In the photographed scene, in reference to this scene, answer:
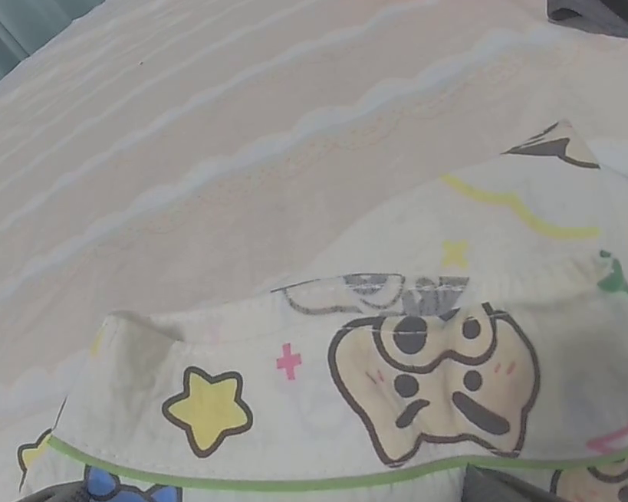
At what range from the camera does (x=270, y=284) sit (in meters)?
0.122

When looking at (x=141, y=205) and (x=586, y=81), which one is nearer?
(x=586, y=81)

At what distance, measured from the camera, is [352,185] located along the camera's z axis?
0.451 feet

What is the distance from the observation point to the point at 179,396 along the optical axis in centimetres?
9.3

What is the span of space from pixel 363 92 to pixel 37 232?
0.201 metres

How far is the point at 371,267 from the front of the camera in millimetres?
93

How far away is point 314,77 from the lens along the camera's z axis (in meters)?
0.191

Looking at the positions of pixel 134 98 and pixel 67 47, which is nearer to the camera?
pixel 134 98

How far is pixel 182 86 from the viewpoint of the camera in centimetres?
24.7

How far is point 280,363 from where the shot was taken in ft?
0.298

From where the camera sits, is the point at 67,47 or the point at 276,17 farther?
the point at 67,47

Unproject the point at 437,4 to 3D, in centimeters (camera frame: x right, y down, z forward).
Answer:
(7.1, -13.7, 20.2)

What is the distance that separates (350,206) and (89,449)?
10.7cm

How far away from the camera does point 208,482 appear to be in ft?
0.268

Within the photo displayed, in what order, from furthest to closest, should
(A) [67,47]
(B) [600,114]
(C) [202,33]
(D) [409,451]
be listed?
(A) [67,47] → (C) [202,33] → (B) [600,114] → (D) [409,451]

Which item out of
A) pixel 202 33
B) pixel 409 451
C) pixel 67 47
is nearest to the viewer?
pixel 409 451

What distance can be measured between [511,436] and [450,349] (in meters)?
0.022

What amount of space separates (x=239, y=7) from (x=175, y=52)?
7.0cm

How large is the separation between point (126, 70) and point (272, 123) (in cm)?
24.2

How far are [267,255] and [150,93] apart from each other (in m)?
0.203

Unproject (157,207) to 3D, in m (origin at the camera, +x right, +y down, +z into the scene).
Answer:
(-0.070, -0.021, 0.171)

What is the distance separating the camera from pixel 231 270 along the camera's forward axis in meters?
0.132

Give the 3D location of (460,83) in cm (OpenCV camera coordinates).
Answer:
(6.0, -6.8, 15.3)
